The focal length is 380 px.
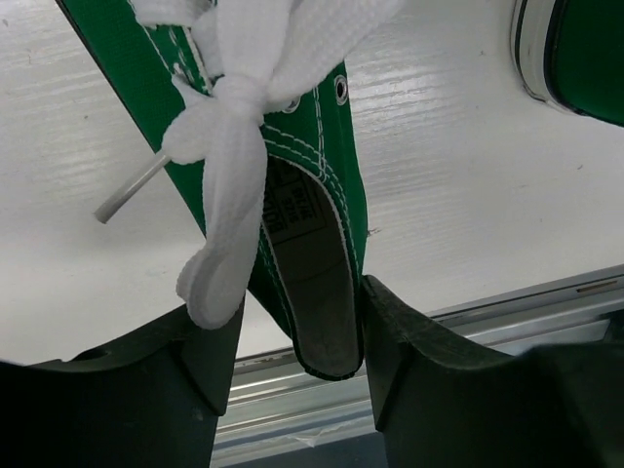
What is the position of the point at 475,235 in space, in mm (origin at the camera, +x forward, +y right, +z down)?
(206, 87, -2)

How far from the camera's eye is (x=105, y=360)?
0.067 m

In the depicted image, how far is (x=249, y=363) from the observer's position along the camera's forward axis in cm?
23.5

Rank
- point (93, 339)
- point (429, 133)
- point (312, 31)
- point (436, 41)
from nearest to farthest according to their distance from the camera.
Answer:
1. point (312, 31)
2. point (436, 41)
3. point (429, 133)
4. point (93, 339)

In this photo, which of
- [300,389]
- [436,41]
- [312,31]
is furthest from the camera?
[300,389]

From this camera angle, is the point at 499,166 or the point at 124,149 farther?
the point at 499,166

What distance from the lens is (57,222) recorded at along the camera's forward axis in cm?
16.5

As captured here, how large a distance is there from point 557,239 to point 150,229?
0.219 metres

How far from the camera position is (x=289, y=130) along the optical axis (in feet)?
0.291

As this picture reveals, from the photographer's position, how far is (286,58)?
68 mm

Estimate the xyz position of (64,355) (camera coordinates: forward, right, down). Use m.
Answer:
(0.209, -0.139, 0.064)

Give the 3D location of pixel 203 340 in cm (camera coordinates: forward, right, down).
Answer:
(9.3, -2.7, 2.5)

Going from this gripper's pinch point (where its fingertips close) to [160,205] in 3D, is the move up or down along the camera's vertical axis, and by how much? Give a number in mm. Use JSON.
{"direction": "up", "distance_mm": 31}

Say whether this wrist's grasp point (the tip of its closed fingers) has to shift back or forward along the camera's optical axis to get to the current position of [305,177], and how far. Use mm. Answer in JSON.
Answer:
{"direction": "back", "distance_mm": 49}

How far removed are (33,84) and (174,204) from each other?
0.212 feet

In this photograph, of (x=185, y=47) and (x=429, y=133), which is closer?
(x=185, y=47)

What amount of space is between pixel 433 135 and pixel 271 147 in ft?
0.348

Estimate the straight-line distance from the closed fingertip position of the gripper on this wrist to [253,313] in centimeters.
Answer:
7.3

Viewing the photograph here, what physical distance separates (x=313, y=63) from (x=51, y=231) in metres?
0.155

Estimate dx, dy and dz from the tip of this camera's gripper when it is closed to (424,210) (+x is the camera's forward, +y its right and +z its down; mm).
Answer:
(43, 61, -31)

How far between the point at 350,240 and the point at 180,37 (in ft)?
0.220

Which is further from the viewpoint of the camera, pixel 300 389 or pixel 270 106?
pixel 300 389

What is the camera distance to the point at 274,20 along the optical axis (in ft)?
0.212

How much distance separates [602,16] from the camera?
11.7 centimetres

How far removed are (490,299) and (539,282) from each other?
3.2 cm

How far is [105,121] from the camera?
14.5 centimetres

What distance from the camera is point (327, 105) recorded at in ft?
0.314
